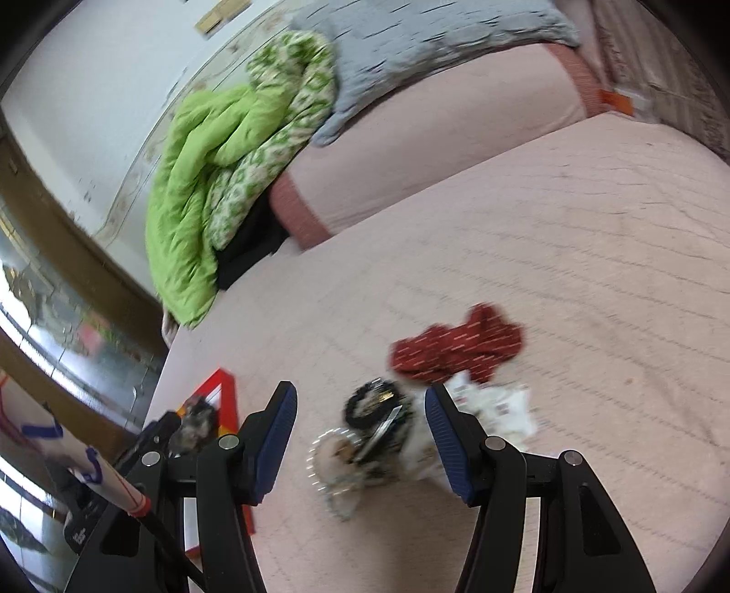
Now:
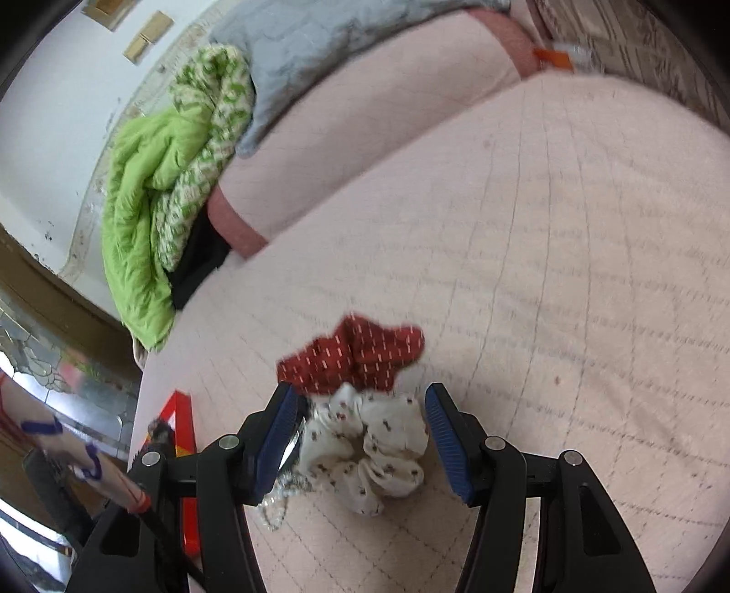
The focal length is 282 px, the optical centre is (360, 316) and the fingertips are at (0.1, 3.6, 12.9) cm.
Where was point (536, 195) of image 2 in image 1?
[609, 227]
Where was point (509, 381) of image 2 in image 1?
[592, 379]
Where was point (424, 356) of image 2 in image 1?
[519, 354]
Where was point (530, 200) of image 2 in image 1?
[604, 232]
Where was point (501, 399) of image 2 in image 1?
[586, 394]
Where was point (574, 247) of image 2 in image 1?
[640, 275]
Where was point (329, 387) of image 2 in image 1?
[443, 374]
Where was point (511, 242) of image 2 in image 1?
[591, 266]
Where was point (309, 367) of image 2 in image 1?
[430, 351]
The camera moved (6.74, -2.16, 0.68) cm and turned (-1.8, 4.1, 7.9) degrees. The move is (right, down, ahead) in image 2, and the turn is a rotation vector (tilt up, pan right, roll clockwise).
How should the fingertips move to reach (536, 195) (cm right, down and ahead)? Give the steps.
Same point in image 1: (609, 227)
Lens distortion: too large to triangulate
Depth by eye ≈ 19.8 cm
Right of the camera ≈ 15.6 cm
Down from the camera ≈ -10.8 cm
Offset = (right, down, depth) − fingertips = (15.6, -10.8, 19.8) − (0.1, 3.6, 12.9) = (15.5, -14.4, 6.9) cm
If I closed now, would that point be between the fingertips? no
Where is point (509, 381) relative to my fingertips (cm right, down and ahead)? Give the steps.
Same point in image 1: (592, 379)
Lens distortion: too large to triangulate
Depth by eye ≈ 15.0 cm
Right of the camera ≈ 9.0 cm
Down from the camera ≈ 3.9 cm
Offset = (right, down, depth) − fingertips = (9.0, 3.9, 15.0) − (0.1, 3.6, 12.9) = (8.9, 0.3, 2.1) cm
If I closed now, would that point be between the fingertips? no
